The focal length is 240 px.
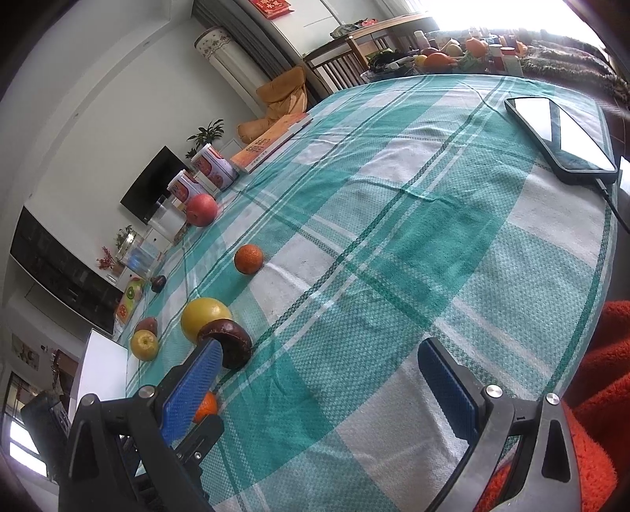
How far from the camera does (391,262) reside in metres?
0.16

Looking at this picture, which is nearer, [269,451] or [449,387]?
[449,387]

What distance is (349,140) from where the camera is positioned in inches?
12.45

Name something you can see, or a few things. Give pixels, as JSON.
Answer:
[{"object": "phone", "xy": [558, 131]}]

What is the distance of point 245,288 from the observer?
0.24 meters

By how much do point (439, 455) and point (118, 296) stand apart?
353.8cm

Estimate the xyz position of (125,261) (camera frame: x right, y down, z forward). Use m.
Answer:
(-0.494, -0.023, 0.471)

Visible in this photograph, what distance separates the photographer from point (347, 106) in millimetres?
432

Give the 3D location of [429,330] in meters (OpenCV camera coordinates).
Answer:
(0.061, 0.033, 0.120)

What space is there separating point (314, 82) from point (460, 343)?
257.0 cm

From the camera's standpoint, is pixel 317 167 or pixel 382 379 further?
pixel 317 167

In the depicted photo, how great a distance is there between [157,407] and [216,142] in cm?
294.1

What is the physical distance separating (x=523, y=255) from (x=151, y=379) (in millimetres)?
432

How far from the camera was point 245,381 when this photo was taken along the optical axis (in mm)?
171

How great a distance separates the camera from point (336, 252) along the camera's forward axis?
0.651ft

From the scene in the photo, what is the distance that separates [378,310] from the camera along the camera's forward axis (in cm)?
14.7

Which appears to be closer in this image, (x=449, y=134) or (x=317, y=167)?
(x=449, y=134)

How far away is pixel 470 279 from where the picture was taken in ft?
0.40
